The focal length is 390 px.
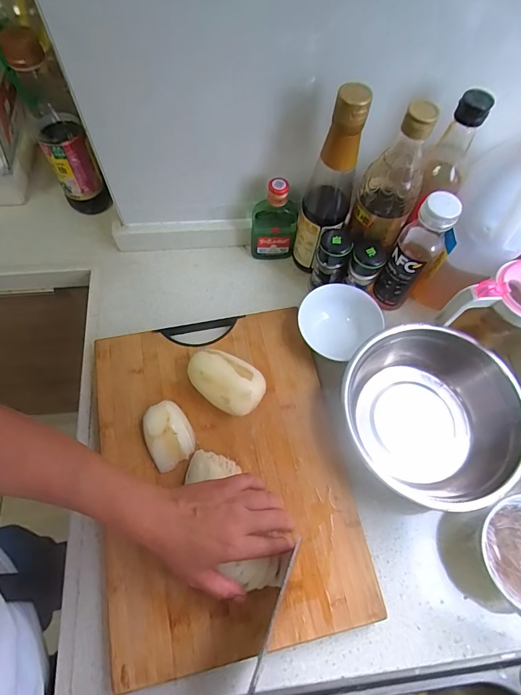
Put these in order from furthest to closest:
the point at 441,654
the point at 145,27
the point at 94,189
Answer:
the point at 94,189
the point at 145,27
the point at 441,654

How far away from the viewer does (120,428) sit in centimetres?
47.2

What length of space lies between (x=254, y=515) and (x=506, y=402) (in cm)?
32.5

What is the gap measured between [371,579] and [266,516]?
0.470 feet

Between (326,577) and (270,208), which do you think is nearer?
(326,577)

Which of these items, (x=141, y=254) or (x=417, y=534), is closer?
(x=417, y=534)

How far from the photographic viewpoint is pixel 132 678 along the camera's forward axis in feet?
1.241

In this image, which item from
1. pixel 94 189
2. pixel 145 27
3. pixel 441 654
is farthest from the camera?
pixel 94 189

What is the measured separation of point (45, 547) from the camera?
0.594 m

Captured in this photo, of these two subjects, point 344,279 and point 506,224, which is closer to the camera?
point 506,224

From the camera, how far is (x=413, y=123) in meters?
0.383

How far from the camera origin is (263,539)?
386mm

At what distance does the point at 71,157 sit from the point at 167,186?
306 millimetres

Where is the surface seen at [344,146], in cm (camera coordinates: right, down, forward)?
(9.0, -21.4, 41.9)

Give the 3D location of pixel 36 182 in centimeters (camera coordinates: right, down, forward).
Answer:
(-38.6, -28.4, 67.8)

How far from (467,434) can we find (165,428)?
0.377 m

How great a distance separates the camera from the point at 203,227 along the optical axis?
1.921 ft

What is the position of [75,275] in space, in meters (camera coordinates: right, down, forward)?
(-0.282, -0.109, 0.598)

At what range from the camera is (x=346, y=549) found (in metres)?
0.429

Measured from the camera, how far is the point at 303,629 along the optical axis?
15.66 inches

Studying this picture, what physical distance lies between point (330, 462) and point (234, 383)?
0.150 metres

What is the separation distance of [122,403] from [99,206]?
0.344m

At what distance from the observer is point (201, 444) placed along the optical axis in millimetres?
473
